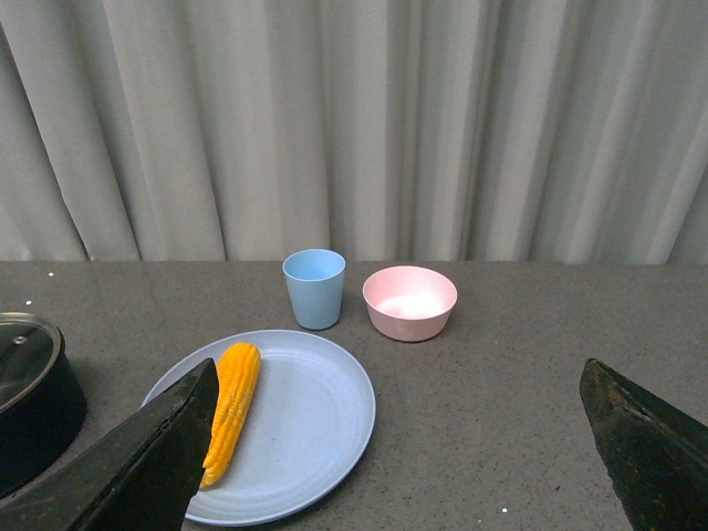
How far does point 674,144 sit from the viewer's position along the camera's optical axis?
623 millimetres

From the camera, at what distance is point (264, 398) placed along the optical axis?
456mm

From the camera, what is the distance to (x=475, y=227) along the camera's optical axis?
72.0cm

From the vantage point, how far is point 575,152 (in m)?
0.65

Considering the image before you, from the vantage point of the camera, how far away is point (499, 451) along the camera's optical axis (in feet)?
1.32

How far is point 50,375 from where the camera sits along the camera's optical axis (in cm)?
38.4

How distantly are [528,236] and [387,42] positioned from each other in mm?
368

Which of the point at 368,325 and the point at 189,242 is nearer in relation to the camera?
the point at 368,325

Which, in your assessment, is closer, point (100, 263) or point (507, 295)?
point (507, 295)

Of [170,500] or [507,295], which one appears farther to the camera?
[507,295]

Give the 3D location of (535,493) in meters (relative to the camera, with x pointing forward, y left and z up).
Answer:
(0.366, -0.152, -0.187)

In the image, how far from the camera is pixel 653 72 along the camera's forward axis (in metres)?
0.58

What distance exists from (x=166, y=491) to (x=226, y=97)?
601 millimetres

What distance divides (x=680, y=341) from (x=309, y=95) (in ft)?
1.85

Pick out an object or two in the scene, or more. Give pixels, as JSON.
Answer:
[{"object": "corn", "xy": [230, 410]}]

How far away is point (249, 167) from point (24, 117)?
1.014 feet

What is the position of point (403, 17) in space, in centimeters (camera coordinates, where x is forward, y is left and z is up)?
(55.2, -6.1, 32.0)

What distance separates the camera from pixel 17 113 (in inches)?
23.36
